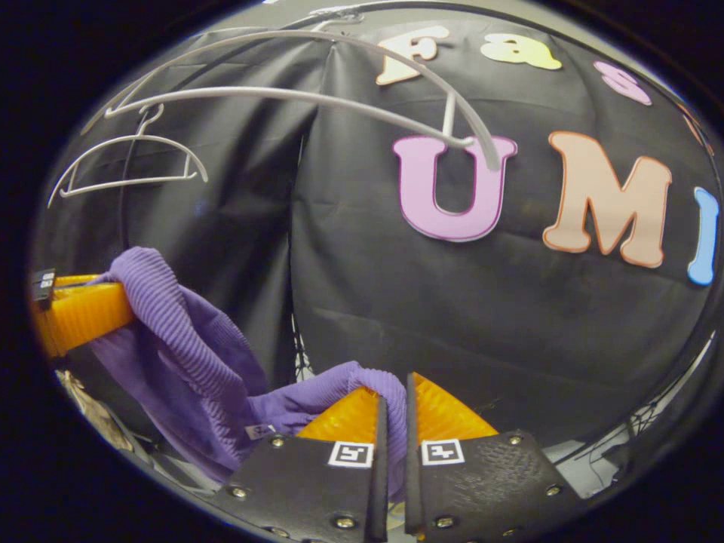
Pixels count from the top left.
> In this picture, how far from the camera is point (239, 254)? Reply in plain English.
About 25.0 inches from the camera.
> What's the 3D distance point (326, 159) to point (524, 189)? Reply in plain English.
It comes to 21.9 inches.
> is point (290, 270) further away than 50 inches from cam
no
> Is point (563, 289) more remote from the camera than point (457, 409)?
yes
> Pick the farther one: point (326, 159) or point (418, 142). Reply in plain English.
Point (326, 159) is deeper.
